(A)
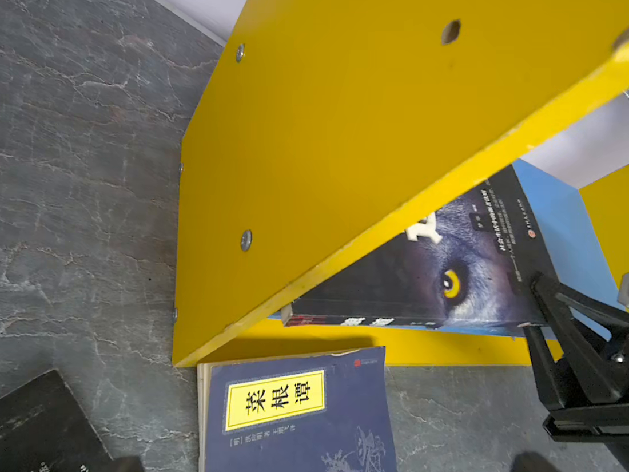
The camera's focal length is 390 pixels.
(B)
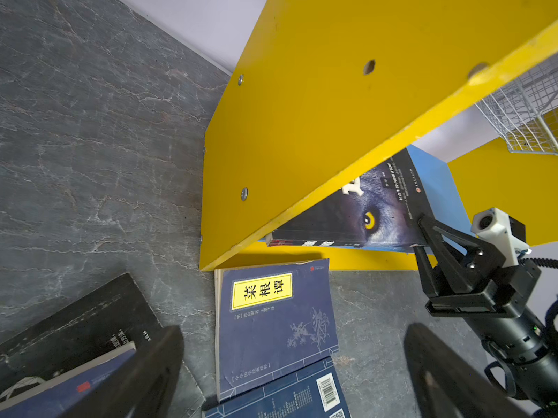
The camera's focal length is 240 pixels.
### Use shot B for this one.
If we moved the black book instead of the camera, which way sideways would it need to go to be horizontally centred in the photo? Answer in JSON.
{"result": "right"}

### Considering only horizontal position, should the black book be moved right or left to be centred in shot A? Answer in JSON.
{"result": "right"}

